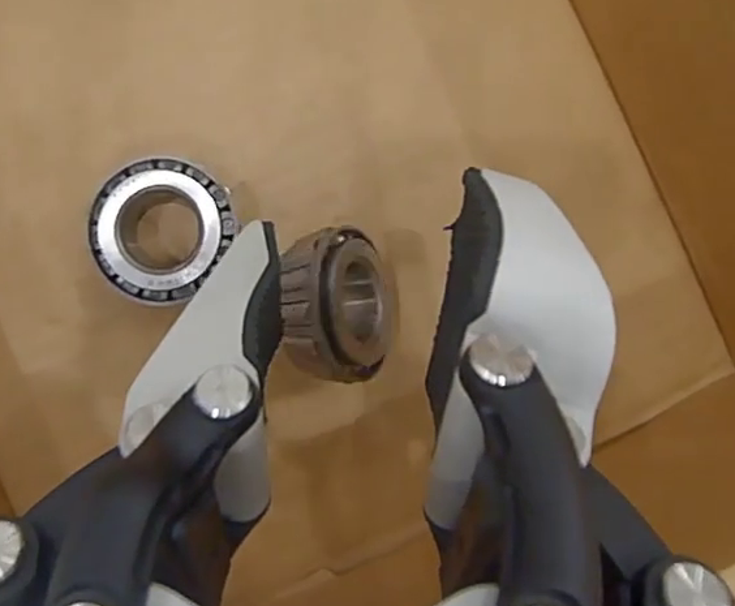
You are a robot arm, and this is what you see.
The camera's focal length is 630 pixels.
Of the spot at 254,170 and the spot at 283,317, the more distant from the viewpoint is the spot at 254,170.
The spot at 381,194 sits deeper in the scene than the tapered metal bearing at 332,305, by 40 mm.
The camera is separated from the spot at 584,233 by 173 mm.
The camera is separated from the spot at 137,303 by 164 mm.
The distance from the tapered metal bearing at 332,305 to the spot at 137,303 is 65 mm.
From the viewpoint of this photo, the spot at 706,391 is 178 mm away.
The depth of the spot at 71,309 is 163 mm.
